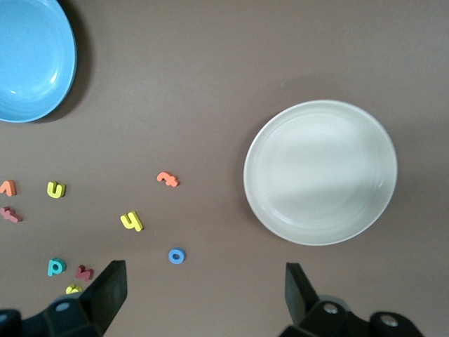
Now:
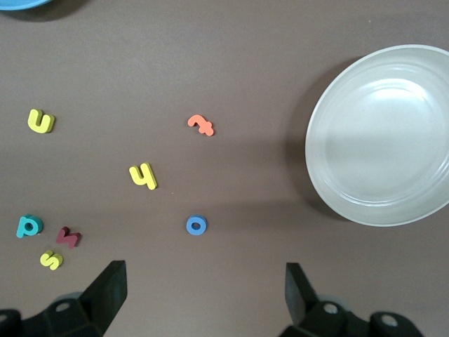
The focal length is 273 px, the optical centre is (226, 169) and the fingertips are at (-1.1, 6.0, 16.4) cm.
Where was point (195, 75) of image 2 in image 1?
[159, 142]
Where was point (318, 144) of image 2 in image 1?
[256, 183]
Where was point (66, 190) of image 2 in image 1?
[78, 237]
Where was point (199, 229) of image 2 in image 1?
[179, 259]
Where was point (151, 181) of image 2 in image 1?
[137, 225]
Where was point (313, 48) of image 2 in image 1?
[241, 111]
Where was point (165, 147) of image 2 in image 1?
[144, 198]
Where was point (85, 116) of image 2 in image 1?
[85, 182]
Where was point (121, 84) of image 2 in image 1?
[107, 156]
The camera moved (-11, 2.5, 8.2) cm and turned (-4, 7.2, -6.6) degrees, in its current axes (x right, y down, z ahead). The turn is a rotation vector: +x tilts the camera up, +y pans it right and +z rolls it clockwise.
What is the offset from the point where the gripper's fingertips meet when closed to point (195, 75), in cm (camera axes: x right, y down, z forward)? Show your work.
Match in image 1: (159, 142)
Lens distortion: small
With the camera's turn undone = (159, 142) rotated by (4, -7.2, 6.6) degrees = (125, 111)
Parallax in x = 125 − 195 = -70 px
Pixels from centre = 125 − 226 = -101 px
Depth = (focal length × move right − pixels from centre × move ahead) ÷ parallax = (273 × (-11) − (-101) × 8.2) ÷ (-70) = (-3003 − (-828.2)) ÷ (-70) = -2174.8 ÷ (-70) = 31.1 cm
Right of the camera = (x − centre x) × depth ÷ focal length = (195 − 226) × 31.1 ÷ 273 = -3.5 cm
Down from the camera = (y − centre y) × depth ÷ focal length = (75 − 169) × 31.1 ÷ 273 = -10.7 cm
From the fingertips = (right, down, depth) − fingertips = (-3.5, -10.7, 31.1) − (-1.1, 6.0, 16.4) = (-2.4, -16.7, 14.7) cm
Between the fingers? no
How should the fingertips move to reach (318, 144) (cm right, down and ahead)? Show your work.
Match in image 1: (256, 183)
Lens distortion: small
With the camera's turn undone = (256, 183) rotated by (4, -7.2, 6.6) degrees = (221, 165)
Parallax in x = 221 − 318 = -97 px
Pixels from centre = 221 − 226 = -5 px
Depth = (focal length × move right − pixels from centre × move ahead) ÷ parallax = (273 × (-11) − (-5) × 8.2) ÷ (-97) = (-3003 − (-41)) ÷ (-97) = -2962 ÷ (-97) = 30.5 cm
Right of the camera = (x − centre x) × depth ÷ focal length = (318 − 226) × 30.5 ÷ 273 = 10.3 cm
Down from the camera = (y − centre y) × depth ÷ focal length = (144 − 169) × 30.5 ÷ 273 = -2.8 cm
From the fingertips = (right, down, depth) − fingertips = (10.3, -2.8, 30.5) − (-1.1, 6.0, 16.4) = (11.4, -8.8, 14.1) cm
Between the fingers? no
